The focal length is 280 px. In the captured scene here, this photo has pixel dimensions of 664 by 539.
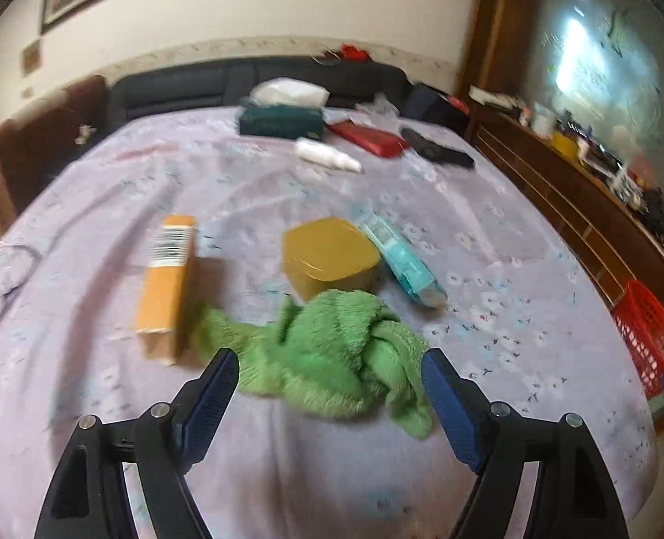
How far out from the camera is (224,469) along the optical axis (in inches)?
4.58

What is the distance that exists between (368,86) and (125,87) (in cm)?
144.0

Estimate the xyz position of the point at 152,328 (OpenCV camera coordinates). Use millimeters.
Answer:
(-97, 31, 128)

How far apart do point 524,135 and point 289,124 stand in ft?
2.880

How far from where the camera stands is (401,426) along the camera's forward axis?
0.486 ft

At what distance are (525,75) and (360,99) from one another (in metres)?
0.888

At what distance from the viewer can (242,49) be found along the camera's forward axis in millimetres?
1218

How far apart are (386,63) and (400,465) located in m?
1.855

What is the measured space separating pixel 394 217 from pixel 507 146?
3.097 feet

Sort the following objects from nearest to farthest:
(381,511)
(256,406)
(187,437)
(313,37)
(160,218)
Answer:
(187,437)
(381,511)
(256,406)
(160,218)
(313,37)

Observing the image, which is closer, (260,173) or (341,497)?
(341,497)

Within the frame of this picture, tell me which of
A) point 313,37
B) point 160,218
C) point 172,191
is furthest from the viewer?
point 313,37

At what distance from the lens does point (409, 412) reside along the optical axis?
14.1 centimetres

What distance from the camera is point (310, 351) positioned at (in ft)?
0.431

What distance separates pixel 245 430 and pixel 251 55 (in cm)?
175.3

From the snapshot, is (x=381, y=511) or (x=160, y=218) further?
(x=160, y=218)

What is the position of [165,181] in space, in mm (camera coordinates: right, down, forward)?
(-221, -118, 313)

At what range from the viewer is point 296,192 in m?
0.317

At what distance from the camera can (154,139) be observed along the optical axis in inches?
16.70

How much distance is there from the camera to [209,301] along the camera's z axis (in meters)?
0.197

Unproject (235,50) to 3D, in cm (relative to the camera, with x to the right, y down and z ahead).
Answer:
(-56.6, -129.9, 121.0)

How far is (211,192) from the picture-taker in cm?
30.3

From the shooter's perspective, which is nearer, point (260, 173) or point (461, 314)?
point (461, 314)
